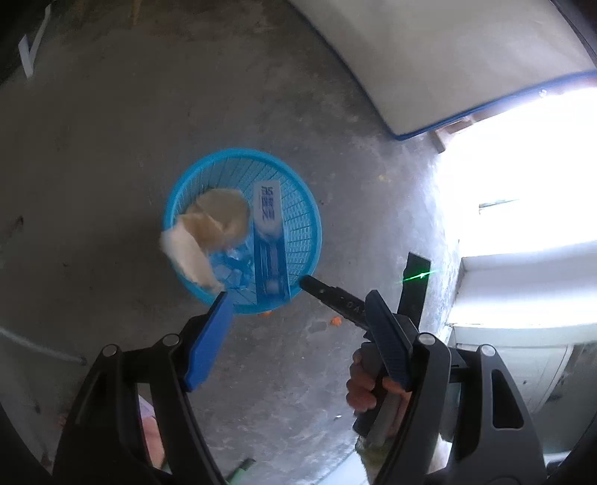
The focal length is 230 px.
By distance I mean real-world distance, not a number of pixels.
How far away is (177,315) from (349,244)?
1.792ft

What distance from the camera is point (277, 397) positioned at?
1.756 feet

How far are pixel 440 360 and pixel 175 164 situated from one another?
579 millimetres

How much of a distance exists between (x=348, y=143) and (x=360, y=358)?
0.764 meters

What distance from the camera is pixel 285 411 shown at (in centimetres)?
54.1

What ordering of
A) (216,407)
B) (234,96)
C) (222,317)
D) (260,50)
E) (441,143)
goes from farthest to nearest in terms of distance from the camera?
1. (441,143)
2. (260,50)
3. (234,96)
4. (216,407)
5. (222,317)

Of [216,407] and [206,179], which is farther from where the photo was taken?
[216,407]

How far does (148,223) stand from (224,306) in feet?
1.423

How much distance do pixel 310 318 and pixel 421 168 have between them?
102.1 cm

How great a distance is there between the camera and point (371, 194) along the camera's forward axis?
827mm

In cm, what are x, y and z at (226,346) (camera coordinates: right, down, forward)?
(-17.7, 26.2, 48.8)

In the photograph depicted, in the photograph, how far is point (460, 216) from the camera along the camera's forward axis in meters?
1.443

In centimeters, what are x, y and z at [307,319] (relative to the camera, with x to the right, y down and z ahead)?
(2.0, 23.0, 61.6)

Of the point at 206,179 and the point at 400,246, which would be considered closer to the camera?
the point at 206,179

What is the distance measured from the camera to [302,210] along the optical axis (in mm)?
397

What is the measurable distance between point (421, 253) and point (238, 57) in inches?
44.54

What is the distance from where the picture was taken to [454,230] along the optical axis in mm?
1317

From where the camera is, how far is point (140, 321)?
1.272ft

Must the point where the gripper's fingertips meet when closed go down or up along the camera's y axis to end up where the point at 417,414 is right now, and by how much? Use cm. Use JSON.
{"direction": "down", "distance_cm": 1.8}

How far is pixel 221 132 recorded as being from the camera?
54.1 centimetres

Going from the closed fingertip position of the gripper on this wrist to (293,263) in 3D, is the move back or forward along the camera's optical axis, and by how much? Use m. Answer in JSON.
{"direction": "forward", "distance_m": 0.263}

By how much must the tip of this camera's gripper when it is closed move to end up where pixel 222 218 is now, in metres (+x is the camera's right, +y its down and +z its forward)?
(-0.119, -0.065, 0.209)

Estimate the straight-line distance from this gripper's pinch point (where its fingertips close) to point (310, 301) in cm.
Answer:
52.2

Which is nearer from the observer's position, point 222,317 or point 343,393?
point 222,317

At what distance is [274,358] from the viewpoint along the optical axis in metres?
0.549

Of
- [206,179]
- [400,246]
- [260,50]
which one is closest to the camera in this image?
[206,179]

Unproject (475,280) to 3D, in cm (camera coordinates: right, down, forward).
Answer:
(126.8, 30.8, 127.6)
